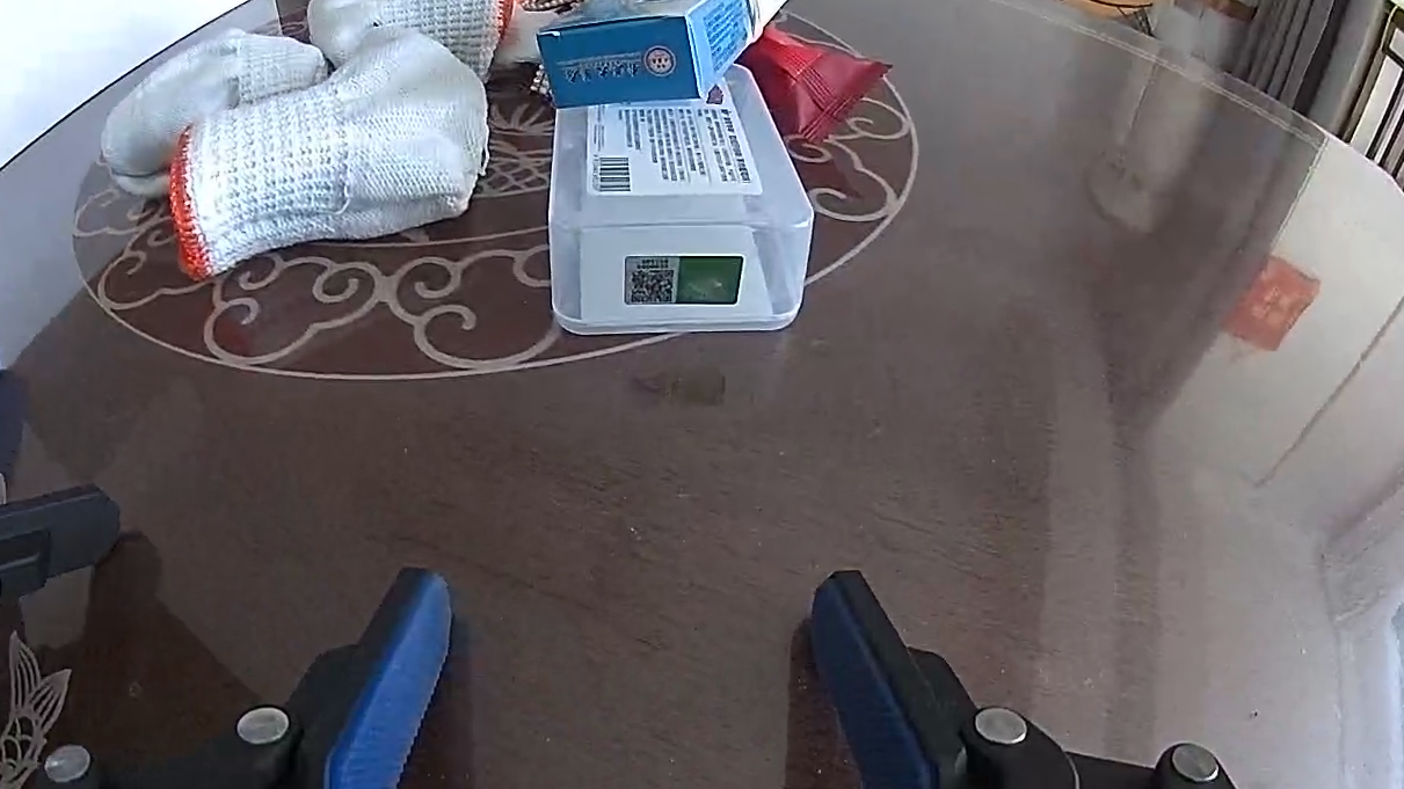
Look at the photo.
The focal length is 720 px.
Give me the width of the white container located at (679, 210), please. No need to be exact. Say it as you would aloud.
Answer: Sixty millimetres.
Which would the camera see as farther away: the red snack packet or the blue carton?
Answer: The red snack packet.
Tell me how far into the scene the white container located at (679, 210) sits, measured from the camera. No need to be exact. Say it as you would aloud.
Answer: One hundred fifty-nine millimetres.
